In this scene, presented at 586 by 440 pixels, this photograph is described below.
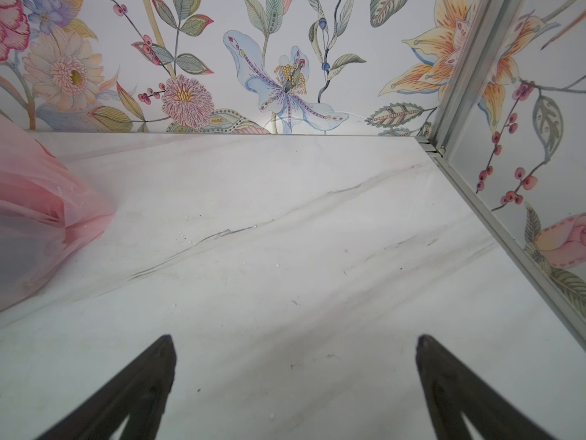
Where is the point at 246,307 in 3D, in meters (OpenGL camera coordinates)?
(-0.039, -0.067, -0.206)

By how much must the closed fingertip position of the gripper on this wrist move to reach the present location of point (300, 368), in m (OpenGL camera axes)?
(0.006, -0.051, -0.080)

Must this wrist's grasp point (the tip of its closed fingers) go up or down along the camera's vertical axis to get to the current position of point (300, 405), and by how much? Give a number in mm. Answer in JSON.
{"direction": "down", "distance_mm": 64}

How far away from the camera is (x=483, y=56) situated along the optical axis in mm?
358

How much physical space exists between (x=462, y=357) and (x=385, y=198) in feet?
0.563

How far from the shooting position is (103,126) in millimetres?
454

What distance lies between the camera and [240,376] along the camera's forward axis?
0.564 feet

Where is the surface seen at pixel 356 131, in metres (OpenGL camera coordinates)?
(0.123, 0.163, -0.471)

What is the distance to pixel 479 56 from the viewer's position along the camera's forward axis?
14.23 inches

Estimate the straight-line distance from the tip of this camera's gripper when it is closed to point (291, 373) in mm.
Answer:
93

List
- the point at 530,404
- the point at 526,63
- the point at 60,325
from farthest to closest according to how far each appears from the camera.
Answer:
the point at 526,63
the point at 60,325
the point at 530,404

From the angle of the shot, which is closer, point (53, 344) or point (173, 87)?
point (53, 344)

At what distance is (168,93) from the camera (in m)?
0.426

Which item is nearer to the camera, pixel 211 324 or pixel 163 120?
pixel 211 324

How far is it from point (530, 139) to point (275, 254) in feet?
1.139

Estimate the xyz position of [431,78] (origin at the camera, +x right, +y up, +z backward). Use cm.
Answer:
(23.5, 22.6, -40.8)

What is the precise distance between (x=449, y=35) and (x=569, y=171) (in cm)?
24.9

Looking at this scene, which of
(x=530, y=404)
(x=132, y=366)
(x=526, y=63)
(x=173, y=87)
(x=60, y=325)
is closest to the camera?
(x=132, y=366)

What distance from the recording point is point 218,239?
0.839 feet

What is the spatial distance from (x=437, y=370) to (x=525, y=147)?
14.42 inches

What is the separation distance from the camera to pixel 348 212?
0.288 m

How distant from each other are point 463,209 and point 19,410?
0.418 meters

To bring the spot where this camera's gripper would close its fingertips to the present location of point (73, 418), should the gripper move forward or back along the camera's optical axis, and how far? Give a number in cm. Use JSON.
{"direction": "back", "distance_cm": 3.5}

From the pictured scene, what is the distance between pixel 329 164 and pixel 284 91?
0.169 meters

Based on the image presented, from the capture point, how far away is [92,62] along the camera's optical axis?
393 millimetres

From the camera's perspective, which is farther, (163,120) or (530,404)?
(163,120)

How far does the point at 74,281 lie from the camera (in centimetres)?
21.8
